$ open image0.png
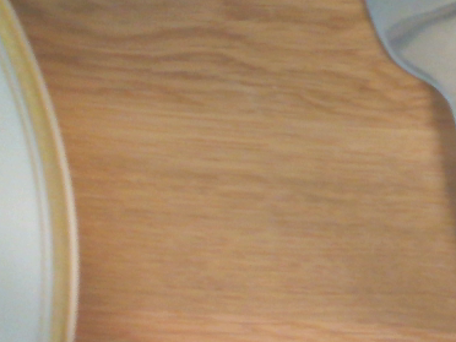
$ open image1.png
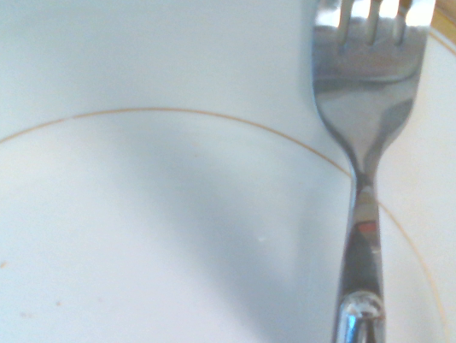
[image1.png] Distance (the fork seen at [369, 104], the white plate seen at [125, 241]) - 7.7 cm.
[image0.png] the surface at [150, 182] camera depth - 17.9 cm.
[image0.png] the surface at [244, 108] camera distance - 17.9 cm.
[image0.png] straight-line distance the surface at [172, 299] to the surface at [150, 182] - 2.9 cm.
